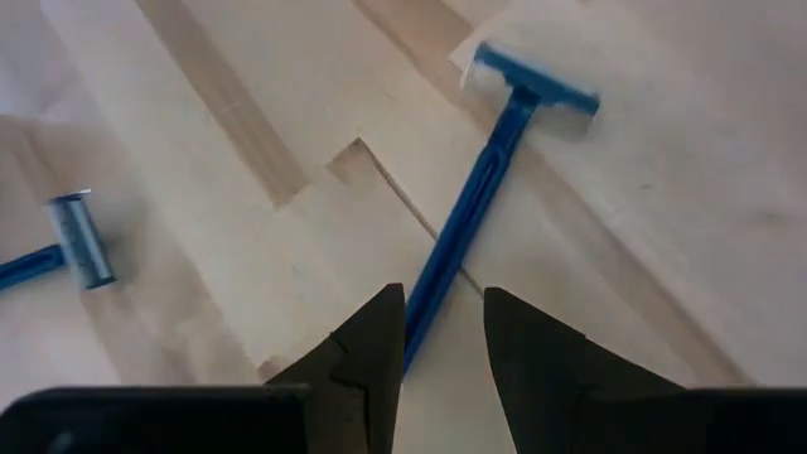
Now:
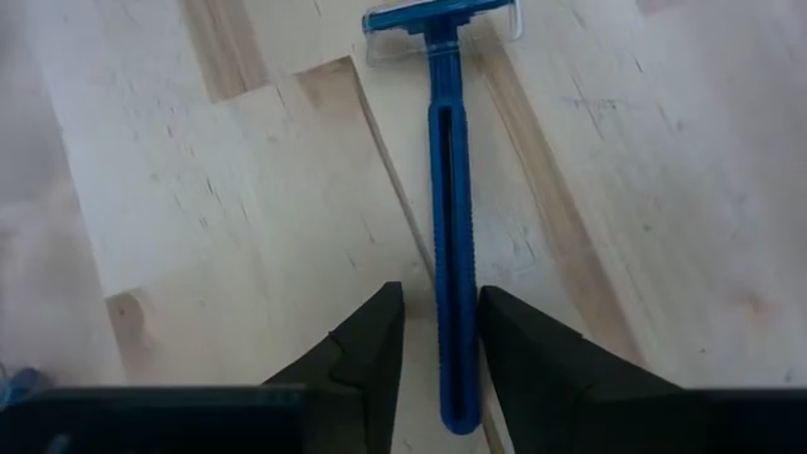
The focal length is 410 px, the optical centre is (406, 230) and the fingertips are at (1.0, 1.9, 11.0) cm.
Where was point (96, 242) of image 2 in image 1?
[237, 331]
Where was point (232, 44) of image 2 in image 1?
[278, 163]
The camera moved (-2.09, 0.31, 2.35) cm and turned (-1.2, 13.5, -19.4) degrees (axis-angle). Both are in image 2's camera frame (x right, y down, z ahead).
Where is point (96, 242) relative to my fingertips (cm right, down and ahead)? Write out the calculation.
Match in image 1: (237, 331)
Lens distortion: small, but the shift is too small to rely on once the turn is undone
Depth by eye ≈ 10.3 cm
Right of the camera = (x − centre x) × depth ÷ focal length = (96 − 406) × 10.3 ÷ 410 = -7.8 cm
Down from the camera = (y − centre y) × depth ÷ focal length = (242 − 230) × 10.3 ÷ 410 = 0.3 cm
From the fingertips = (right, down, depth) − fingertips = (-7.8, 0.3, 10.3) − (1.0, 1.9, 11.0) = (-8.8, -1.6, -0.7) cm
If I closed now, would that point be between the fingertips? no
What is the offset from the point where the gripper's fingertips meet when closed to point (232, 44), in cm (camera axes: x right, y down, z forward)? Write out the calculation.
Match in image 1: (278, 163)
Lens distortion: small
Without the rotation = (278, 163) rotated by (1.2, -13.5, 19.4) degrees = (198, 87)
Shift in y = 87 − 44 = 43 px
Pixels from centre = 87 − 230 = -143 px
Depth = (focal length × move down − pixels from centre × move ahead) ÷ shift = (410 × 0.31 − (-143) × 2.35) ÷ 43 = (127.1 − (-336.05)) ÷ 43 = 463.15 ÷ 43 = 10.8 cm
Right of the camera = (x − centre x) × depth ÷ focal length = (232 − 406) × 10.8 ÷ 410 = -4.6 cm
Down from the camera = (y − centre y) × depth ÷ focal length = (44 − 230) × 10.8 ÷ 410 = -4.9 cm
From the fingertips = (right, down, depth) − fingertips = (-4.6, -4.9, 10.8) − (1.0, 1.9, 11.0) = (-5.6, -6.8, -0.2) cm
If I closed now, would that point be between the fingertips? no
